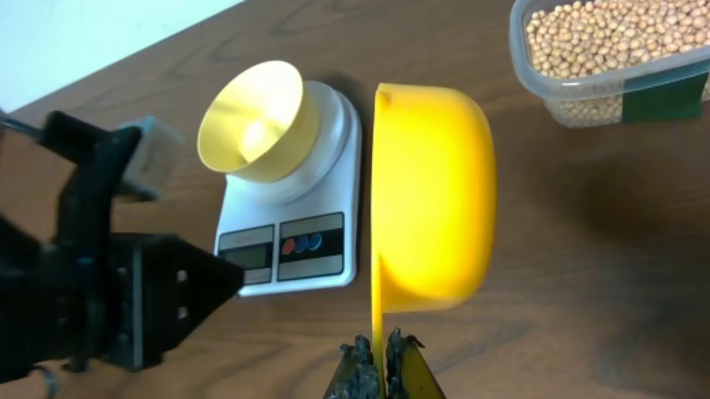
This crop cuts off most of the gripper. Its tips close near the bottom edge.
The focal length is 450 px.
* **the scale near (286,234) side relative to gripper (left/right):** Left.
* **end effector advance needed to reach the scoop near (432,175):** 23 mm.
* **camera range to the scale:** 403 mm.
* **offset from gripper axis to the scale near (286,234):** 76 mm left, 105 mm down.
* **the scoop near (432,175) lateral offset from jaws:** 14 mm right.
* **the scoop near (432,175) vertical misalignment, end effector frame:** 39 mm up.
